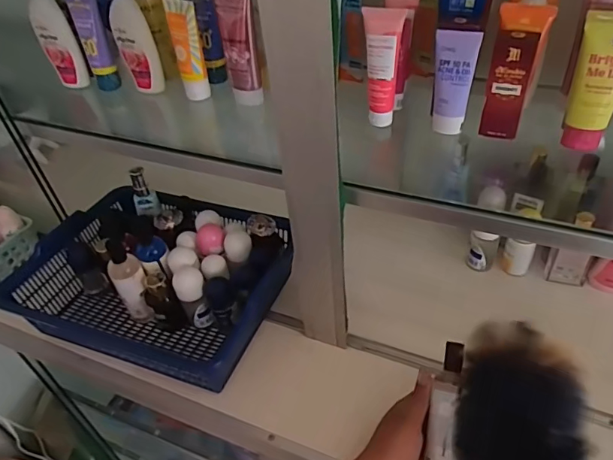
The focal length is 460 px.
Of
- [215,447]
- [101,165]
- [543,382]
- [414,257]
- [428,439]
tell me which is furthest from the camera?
[215,447]

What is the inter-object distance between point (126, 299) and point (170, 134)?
25.1 cm

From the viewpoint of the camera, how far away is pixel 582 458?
1.288ft

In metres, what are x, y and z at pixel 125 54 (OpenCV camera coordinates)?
(-0.245, -0.238, 0.638)

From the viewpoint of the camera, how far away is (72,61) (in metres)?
0.68

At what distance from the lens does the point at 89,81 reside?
0.70 metres

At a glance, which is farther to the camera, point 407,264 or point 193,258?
point 407,264

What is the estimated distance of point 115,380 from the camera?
171.9 cm

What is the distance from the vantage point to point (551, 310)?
0.74 meters

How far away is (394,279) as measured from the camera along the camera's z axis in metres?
0.77

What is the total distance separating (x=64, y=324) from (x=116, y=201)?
0.20 m

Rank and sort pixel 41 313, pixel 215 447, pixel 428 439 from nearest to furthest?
pixel 428 439 → pixel 41 313 → pixel 215 447

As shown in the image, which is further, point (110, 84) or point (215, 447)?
point (215, 447)

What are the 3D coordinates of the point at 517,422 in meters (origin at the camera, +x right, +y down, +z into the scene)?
(0.193, 0.176, 0.419)

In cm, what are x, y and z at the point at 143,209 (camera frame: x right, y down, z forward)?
(-24.4, -3.1, 70.4)

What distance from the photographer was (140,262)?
619 millimetres

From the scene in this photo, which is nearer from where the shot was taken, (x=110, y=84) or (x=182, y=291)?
(x=182, y=291)

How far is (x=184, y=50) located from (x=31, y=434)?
1163 millimetres

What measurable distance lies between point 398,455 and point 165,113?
1.784ft

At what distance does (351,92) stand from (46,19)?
427mm

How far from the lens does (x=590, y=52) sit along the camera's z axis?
1.403 feet

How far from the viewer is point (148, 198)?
0.71 meters

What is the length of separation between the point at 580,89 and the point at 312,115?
0.898ft
